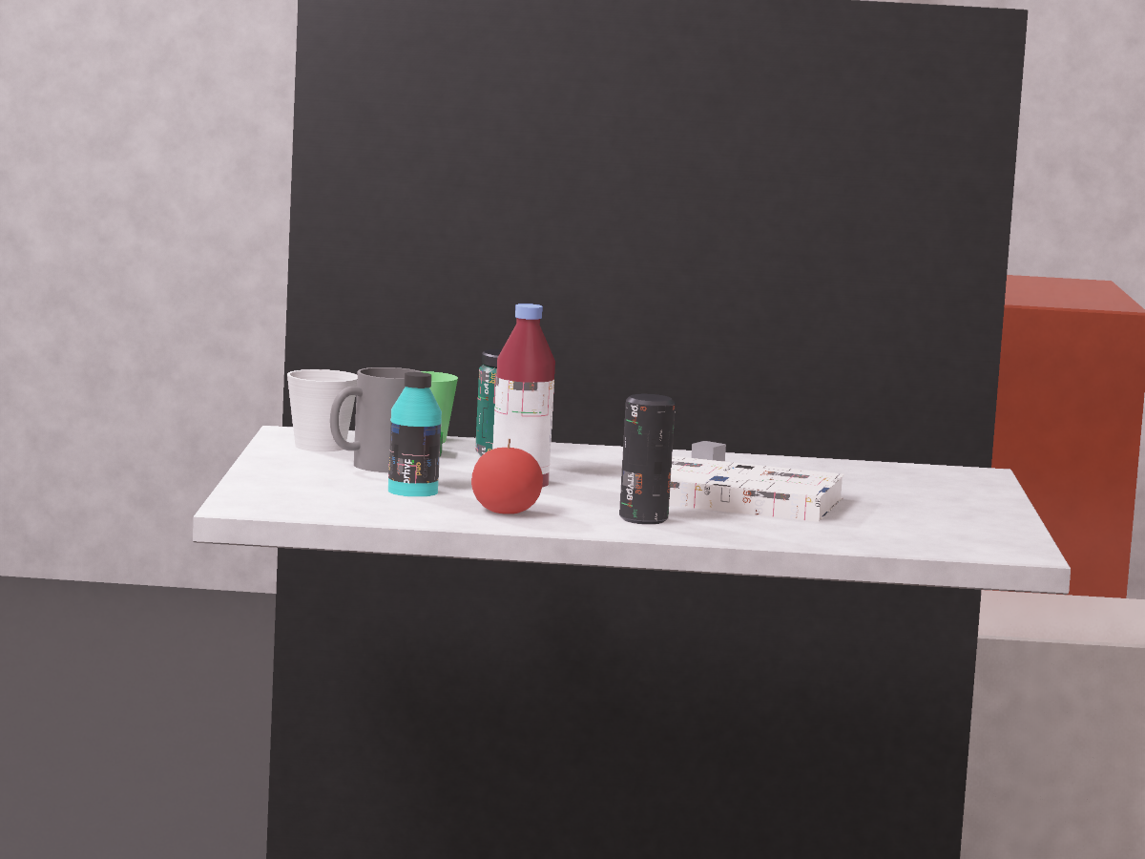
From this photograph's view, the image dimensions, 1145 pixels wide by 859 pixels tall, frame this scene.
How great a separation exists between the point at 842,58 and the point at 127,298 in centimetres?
269.5

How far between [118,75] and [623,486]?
3.180 m

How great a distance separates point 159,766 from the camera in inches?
197.72

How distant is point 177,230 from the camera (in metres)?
6.151

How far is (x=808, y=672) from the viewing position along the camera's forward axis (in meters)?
3.959

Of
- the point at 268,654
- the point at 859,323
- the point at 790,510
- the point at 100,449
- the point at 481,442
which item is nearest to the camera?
the point at 790,510

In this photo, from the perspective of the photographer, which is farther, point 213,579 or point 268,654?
point 213,579

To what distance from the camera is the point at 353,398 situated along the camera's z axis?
349.2 centimetres

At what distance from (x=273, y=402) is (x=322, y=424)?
2.752 m

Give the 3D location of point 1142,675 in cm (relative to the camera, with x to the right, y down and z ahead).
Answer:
(82.7, 35.6, 430.7)

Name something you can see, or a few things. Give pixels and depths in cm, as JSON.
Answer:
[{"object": "cup", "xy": [318, 406], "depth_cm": 346.5}, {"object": "bottle", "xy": [526, 389], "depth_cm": 331.3}]

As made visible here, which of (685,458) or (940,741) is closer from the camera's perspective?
(685,458)

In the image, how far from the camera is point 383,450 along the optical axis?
11.075 ft

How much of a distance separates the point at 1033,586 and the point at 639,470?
0.432 meters

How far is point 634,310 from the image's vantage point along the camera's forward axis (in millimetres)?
3880

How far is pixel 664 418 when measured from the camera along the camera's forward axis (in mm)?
3159

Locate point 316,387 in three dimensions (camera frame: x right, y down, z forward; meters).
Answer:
(-0.298, -0.049, 3.458)

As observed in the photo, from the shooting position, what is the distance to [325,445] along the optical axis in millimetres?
3482
